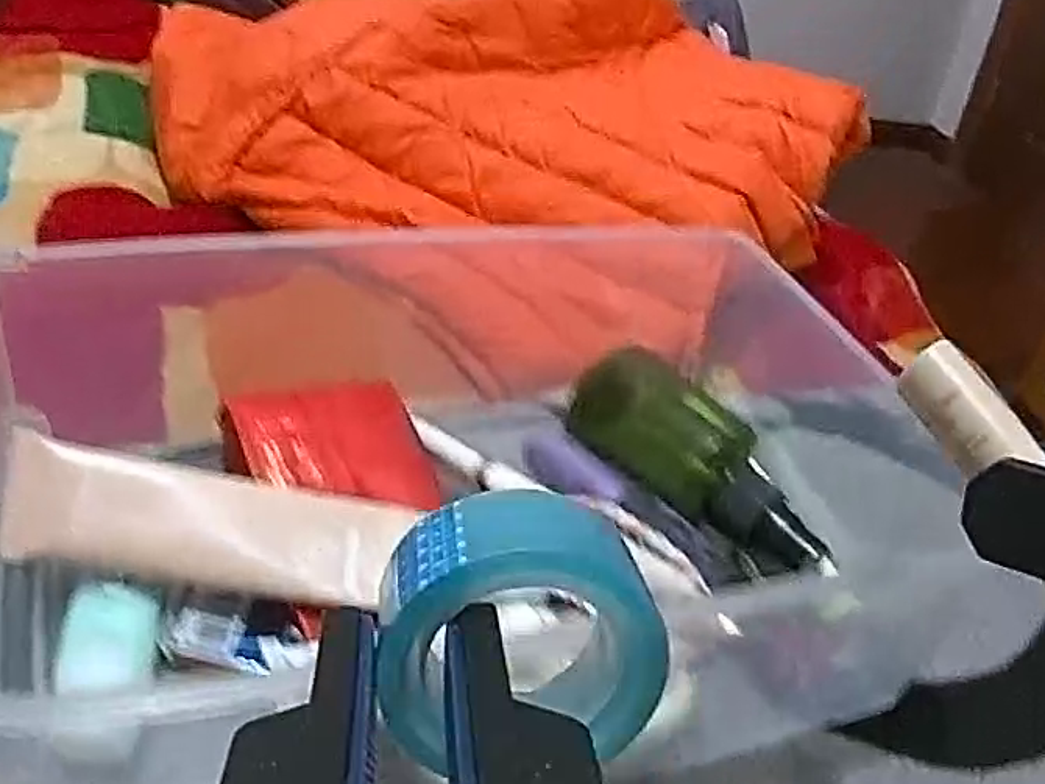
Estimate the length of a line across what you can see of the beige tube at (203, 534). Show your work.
Actual span ~ 2.9 cm
Edge pixels: (193, 585), (216, 474)
Apparent span = sqrt((216 - 193)**2 + (585 - 474)**2) = 113 px
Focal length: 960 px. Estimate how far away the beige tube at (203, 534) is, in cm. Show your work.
Distance from the camera = focal length * actual span / apparent span = 960 * 2.9 / 113 = 24.6 cm
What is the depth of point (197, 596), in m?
0.24
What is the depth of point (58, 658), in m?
0.22
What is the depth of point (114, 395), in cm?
29.1
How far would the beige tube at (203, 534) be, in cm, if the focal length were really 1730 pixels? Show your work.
Distance from the camera = focal length * actual span / apparent span = 1730 * 2.9 / 113 = 44.4 cm
